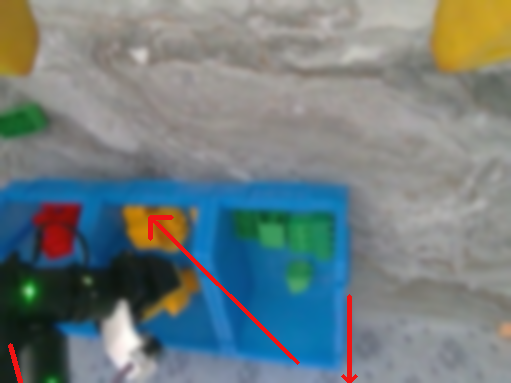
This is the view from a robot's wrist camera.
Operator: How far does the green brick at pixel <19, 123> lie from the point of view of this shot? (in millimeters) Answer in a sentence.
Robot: The distance between the lens and the green brick at pixel <19, 123> is 482 mm.
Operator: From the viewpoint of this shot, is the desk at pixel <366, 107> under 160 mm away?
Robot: no
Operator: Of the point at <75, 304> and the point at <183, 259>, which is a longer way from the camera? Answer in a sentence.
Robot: In this photo, of the point at <75, 304> and the point at <183, 259>, the more distant one is the point at <183, 259>.
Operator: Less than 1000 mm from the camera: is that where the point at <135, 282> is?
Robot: yes
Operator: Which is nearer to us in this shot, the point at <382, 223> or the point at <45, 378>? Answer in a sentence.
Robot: Out of the point at <382, 223> and the point at <45, 378>, closest to the camera is the point at <45, 378>.
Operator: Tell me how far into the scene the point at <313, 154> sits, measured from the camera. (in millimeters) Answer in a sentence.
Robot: The point at <313, 154> sits 453 mm from the camera.
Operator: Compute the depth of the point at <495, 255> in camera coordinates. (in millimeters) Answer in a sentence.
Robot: The estimated depth of the point at <495, 255> from the camera is 488 mm.
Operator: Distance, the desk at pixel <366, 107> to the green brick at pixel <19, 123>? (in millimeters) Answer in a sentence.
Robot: The vector from the desk at pixel <366, 107> to the green brick at pixel <19, 123> has a length of 416 mm.
